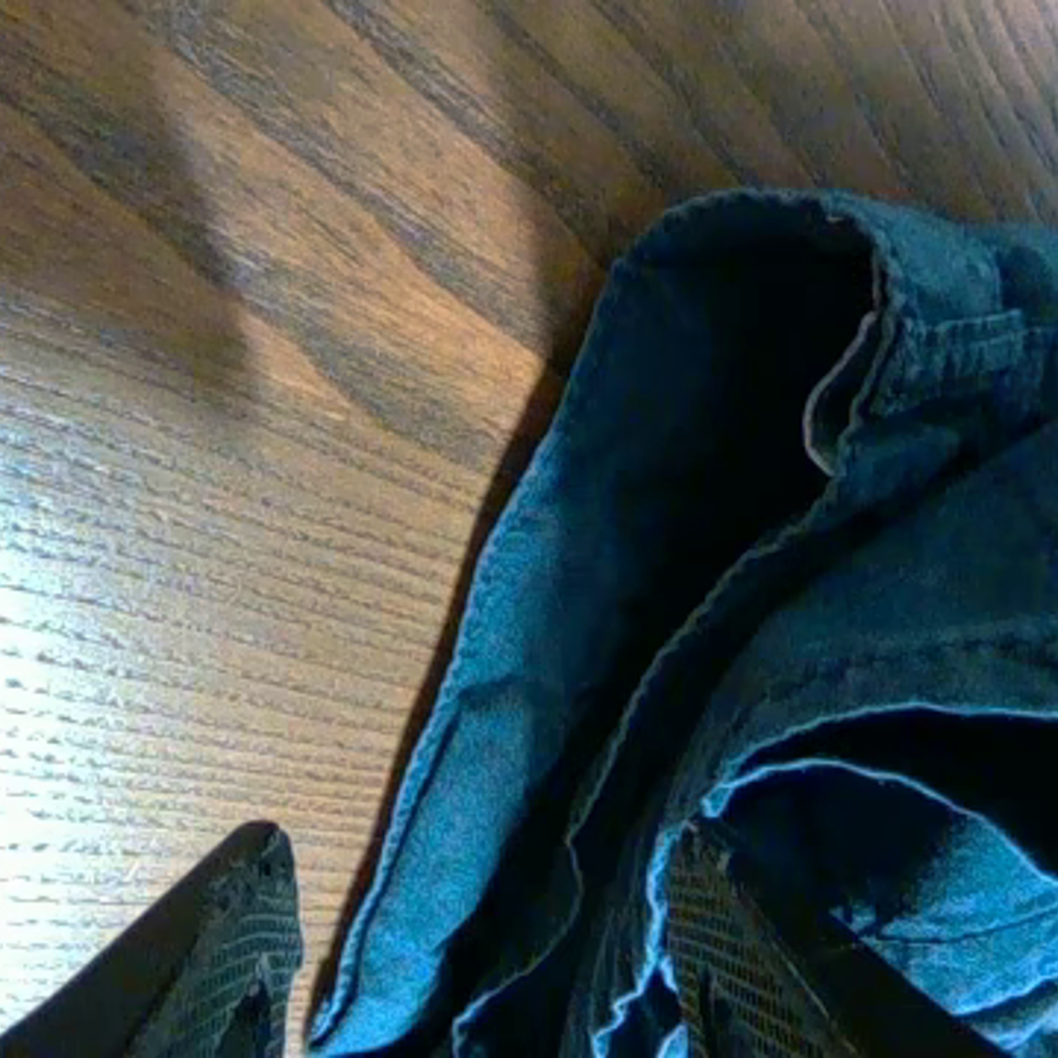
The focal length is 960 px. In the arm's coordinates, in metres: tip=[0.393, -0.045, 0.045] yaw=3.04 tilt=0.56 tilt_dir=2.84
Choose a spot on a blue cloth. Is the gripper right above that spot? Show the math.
Blue cloth: pixel (950, 559)
Where the gripper would land: (275, 589)
Gap right in the image ≈ 0.074 m
Gap up in the image ≈ 0.011 m
Image right, in the arm's axes = (cos(yaw), sin(yaw)) = (cos(3.04), sin(3.04)) = (-0.995, 0.101)
Image up, in the arm's axes = (-sin(yaw), cos(yaw)) = (-0.101, -0.995)
Move = gap right × image right + gap up × image up = 0.074 × (-0.995, 0.101) + 0.011 × (-0.101, -0.995) = (-0.075, -0.003) m
Target = tip + move = (0.393, -0.045) + (-0.075, -0.003) = (0.318, -0.048) m
Length of the move = √((-0.075)² + (-0.003)²) = 0.075 m
Lined up (within 0.02 m)? 0.075 ≥ 0.02, so no
